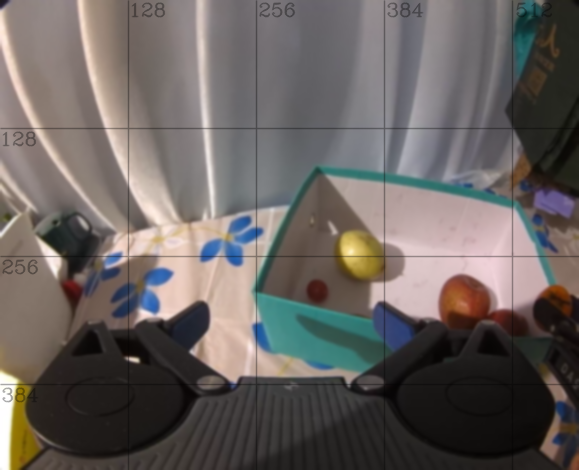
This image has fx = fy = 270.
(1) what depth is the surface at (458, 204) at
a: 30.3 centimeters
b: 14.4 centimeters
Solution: a: 30.3 centimeters
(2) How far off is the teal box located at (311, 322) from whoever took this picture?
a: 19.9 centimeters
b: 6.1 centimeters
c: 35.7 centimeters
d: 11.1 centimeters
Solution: a: 19.9 centimeters
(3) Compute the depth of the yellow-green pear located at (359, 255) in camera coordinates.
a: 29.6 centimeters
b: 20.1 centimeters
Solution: a: 29.6 centimeters
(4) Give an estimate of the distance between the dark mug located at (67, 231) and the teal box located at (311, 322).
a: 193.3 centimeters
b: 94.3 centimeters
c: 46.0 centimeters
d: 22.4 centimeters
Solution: c: 46.0 centimeters
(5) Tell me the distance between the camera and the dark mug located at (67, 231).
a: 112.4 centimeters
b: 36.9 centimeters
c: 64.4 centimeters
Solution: b: 36.9 centimeters
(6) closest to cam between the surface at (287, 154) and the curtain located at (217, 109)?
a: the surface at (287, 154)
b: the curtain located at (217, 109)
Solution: b: the curtain located at (217, 109)
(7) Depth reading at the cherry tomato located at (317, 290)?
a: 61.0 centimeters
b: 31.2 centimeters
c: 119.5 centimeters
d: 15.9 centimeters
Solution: b: 31.2 centimeters
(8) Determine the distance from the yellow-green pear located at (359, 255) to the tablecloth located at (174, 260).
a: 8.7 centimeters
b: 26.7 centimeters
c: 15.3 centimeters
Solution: b: 26.7 centimeters
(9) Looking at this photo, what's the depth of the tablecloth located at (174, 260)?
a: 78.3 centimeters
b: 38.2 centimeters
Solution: b: 38.2 centimeters
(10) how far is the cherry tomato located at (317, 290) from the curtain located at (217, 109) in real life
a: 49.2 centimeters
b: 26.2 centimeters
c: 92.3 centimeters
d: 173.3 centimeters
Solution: b: 26.2 centimeters
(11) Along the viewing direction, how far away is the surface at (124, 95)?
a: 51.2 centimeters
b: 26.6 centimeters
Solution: b: 26.6 centimeters
